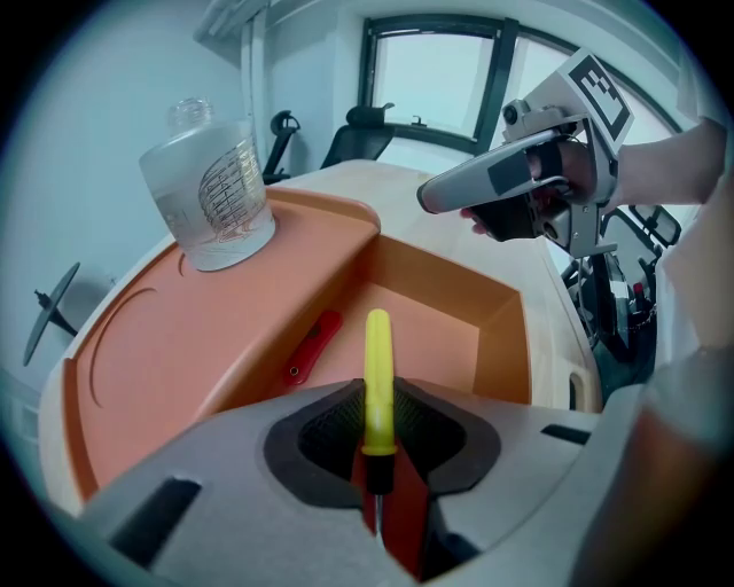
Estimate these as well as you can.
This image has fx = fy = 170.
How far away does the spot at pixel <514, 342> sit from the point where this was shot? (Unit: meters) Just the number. 0.093
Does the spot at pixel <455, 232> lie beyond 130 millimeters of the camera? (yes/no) Yes
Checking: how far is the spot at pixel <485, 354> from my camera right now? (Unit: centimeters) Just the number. 12.1
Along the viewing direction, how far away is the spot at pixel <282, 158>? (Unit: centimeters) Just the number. 124.5
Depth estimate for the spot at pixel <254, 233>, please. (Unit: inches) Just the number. 3.4
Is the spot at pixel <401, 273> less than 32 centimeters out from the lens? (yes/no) Yes
